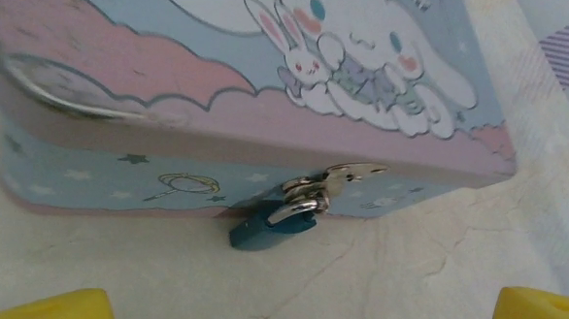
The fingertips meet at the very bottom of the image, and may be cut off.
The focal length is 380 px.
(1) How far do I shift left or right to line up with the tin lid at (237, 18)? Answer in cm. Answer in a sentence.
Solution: The lateral offset of the tin lid at (237, 18) from the gripper fingertips is 1.5 centimeters left.
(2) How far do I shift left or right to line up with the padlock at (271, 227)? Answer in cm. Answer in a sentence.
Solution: The lateral offset of the padlock at (271, 227) from the gripper fingertips is 1.0 centimeters left.
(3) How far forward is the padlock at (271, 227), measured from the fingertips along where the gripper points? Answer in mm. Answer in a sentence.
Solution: The approach depth from the fingertips to the padlock at (271, 227) is about 42 millimeters.
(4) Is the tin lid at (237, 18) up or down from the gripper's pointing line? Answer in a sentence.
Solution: In gripper coordinates, the vertical direction toward the tin lid at (237, 18) is up.
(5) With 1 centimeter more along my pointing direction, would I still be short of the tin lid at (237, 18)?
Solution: yes
